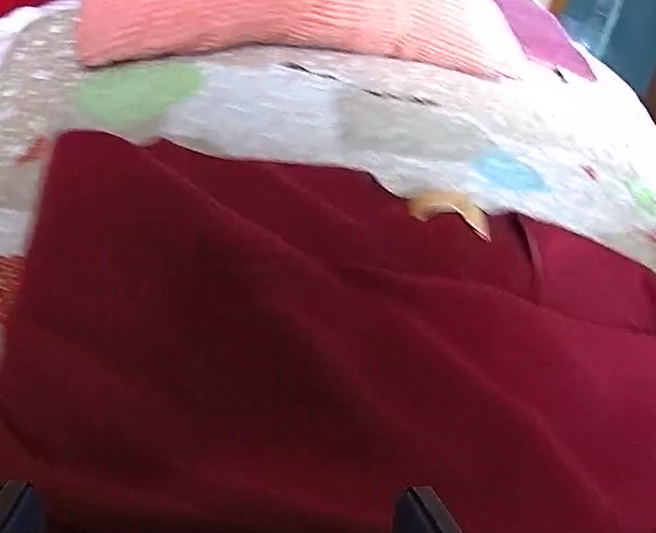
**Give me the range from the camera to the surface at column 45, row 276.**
167 millimetres

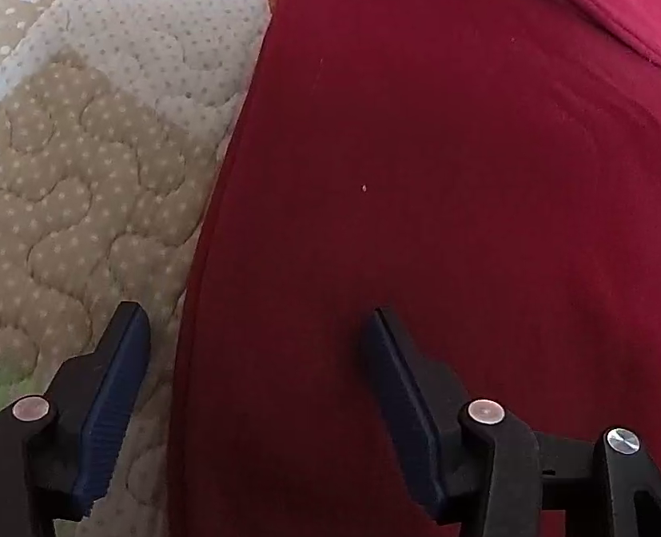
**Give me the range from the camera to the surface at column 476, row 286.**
138 millimetres

